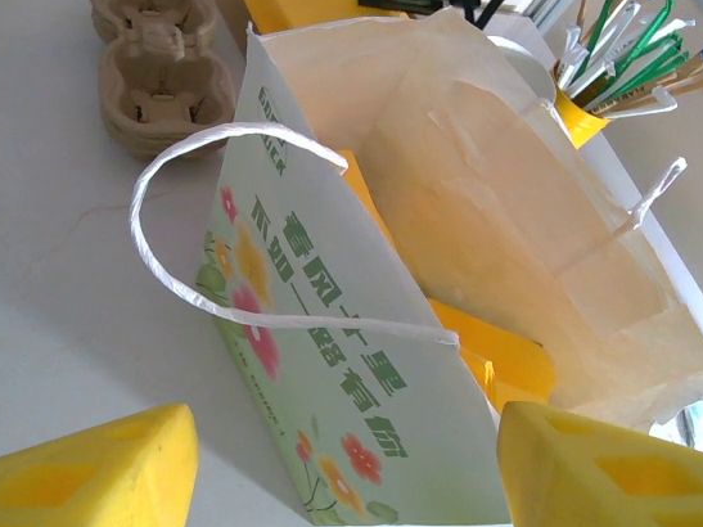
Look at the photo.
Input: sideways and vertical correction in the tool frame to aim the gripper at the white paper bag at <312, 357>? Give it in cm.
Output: left: 1.5 cm; down: 9.1 cm
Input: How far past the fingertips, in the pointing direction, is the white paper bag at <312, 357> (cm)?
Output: 13.4 cm
